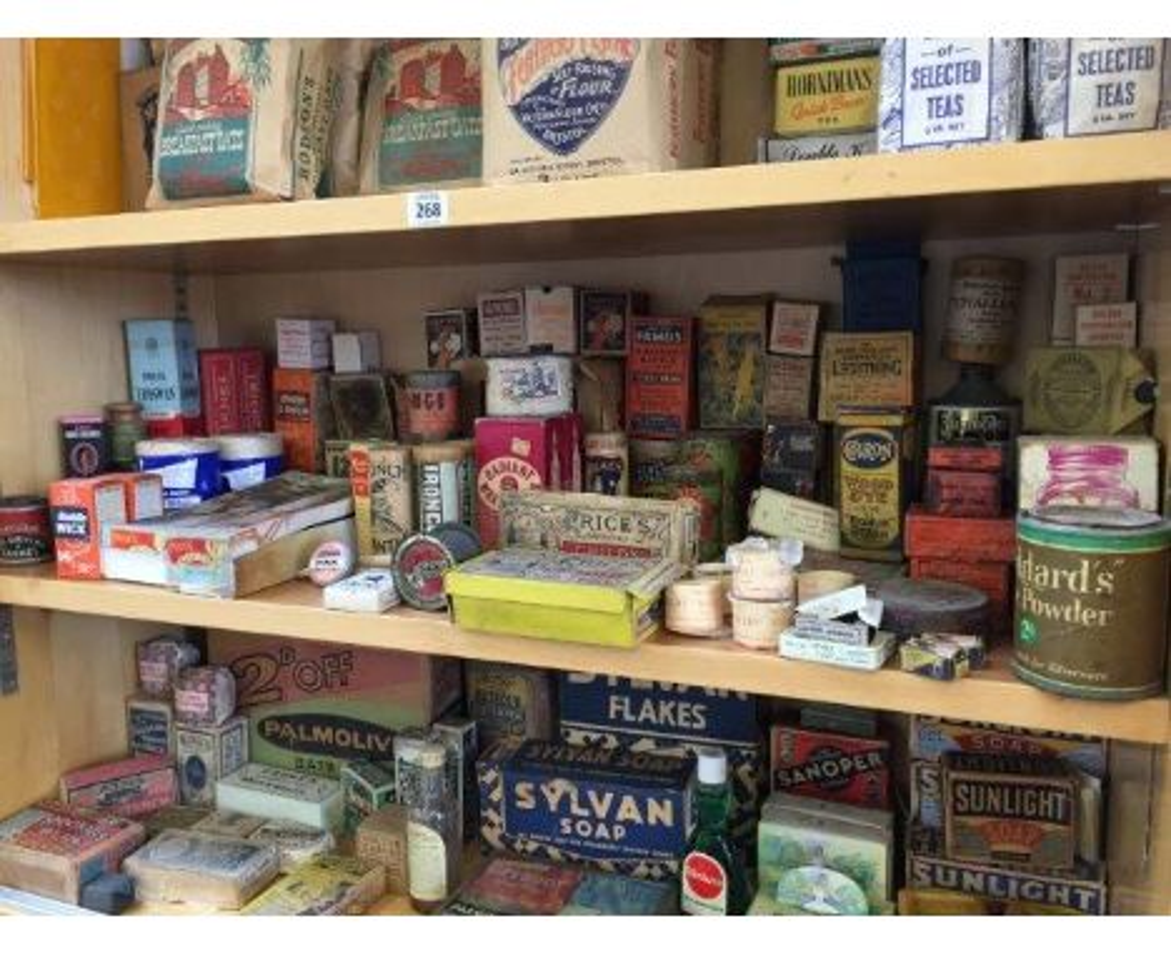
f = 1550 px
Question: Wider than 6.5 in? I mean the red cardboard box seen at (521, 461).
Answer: No.

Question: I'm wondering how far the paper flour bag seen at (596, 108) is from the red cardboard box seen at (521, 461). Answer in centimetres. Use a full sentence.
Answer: In the real scene, the red cardboard box seen at (521, 461) and the paper flour bag seen at (596, 108) are separated by 27.1 cm, point to point.

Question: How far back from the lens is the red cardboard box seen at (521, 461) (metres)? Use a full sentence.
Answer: The distance between the lens and the red cardboard box seen at (521, 461) is 1.170 m.

